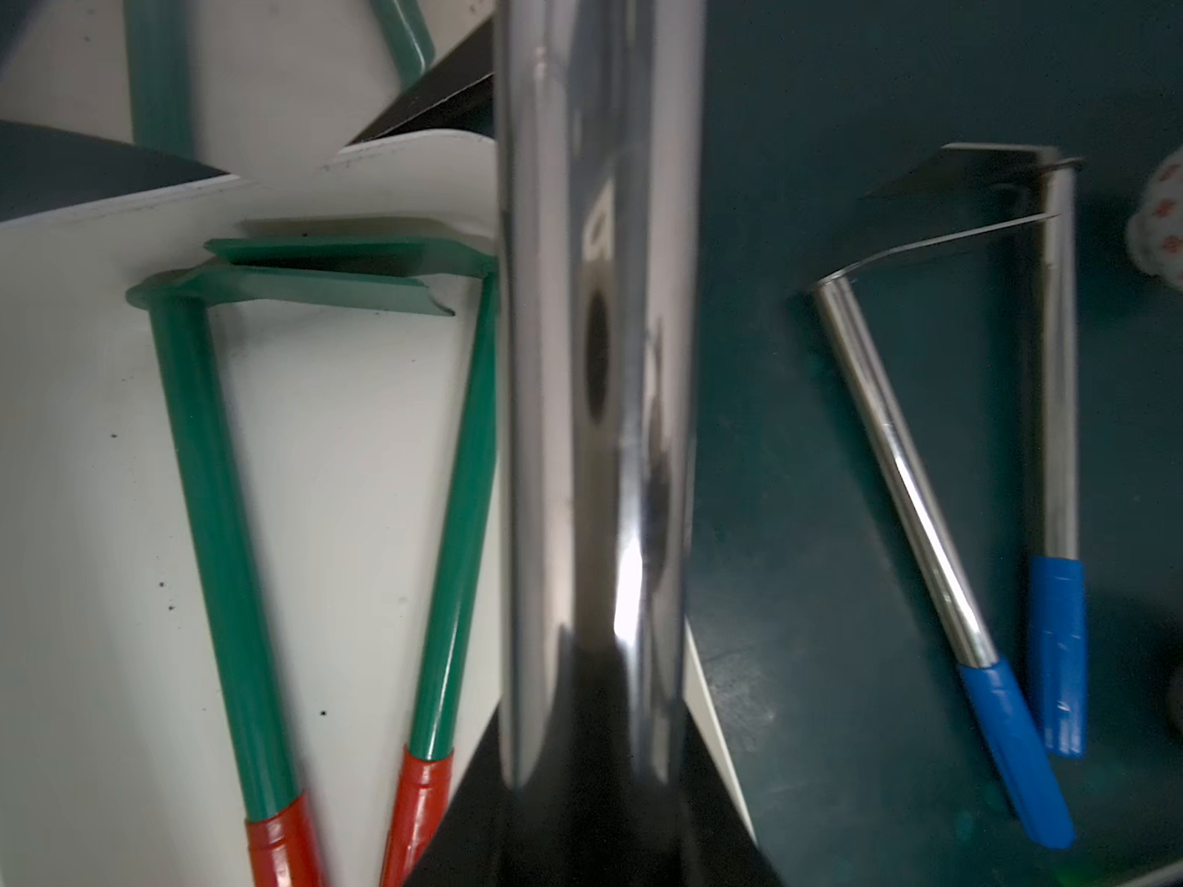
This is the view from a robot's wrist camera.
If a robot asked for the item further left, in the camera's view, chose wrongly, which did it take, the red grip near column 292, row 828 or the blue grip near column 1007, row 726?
the blue grip
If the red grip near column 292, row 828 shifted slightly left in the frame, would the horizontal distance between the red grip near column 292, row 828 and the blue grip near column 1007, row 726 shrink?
no
